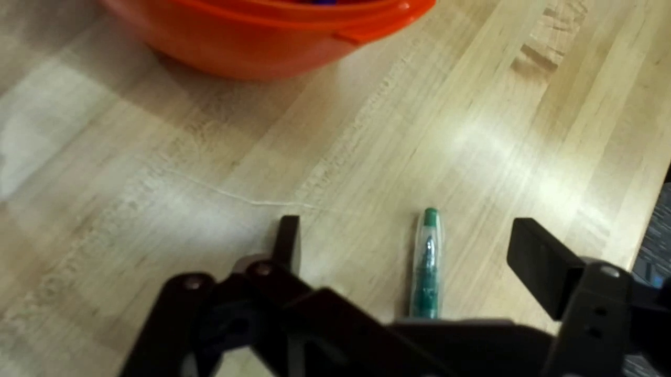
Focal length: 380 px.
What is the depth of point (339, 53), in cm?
12.0
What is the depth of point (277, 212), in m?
0.167
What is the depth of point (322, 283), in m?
0.168
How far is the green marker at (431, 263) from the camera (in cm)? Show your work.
Real size ≈ 1.5 cm
Opposite edges: (412, 262), (442, 265)
Size in pixels = sqrt((442 - 412)^2 + (265 - 262)^2) = 30 px
Distance from the camera = focal length * real size / size in pixels = 380 * 1.5 / 30 = 19.0 cm
